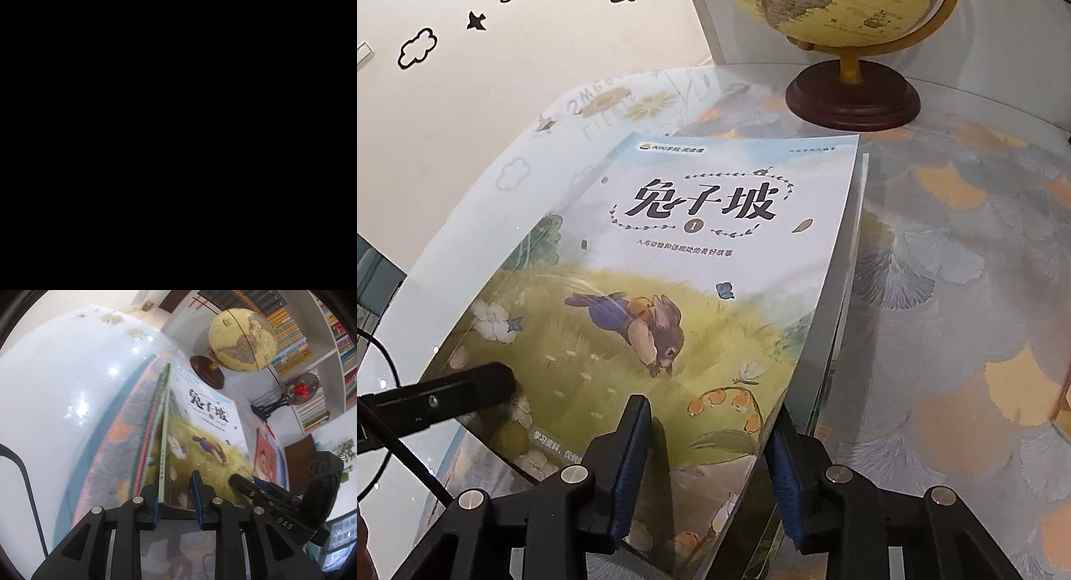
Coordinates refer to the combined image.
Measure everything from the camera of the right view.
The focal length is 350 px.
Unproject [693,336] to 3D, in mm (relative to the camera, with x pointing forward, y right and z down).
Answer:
(140, -8, 18)

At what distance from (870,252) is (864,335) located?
0.177 feet

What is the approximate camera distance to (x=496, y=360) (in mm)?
145

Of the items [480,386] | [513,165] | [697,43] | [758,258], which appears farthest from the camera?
[697,43]

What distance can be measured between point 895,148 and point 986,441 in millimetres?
225

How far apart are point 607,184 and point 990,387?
0.846 feet

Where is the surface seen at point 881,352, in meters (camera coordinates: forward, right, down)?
(0.163, 0.085, 0.030)

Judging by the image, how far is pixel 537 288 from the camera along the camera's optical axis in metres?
0.171

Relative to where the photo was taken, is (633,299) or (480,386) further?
(633,299)

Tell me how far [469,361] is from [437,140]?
130.3cm

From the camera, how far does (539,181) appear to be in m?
0.377

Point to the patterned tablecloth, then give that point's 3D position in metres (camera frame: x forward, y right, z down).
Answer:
[958,266], at (0.175, 0.146, -0.017)

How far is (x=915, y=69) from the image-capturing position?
1.005 feet

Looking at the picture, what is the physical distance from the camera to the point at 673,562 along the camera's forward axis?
0.088m

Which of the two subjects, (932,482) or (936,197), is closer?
(932,482)

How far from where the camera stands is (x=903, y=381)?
5.98 inches

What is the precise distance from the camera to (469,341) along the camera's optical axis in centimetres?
15.0

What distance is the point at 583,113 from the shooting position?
0.465m
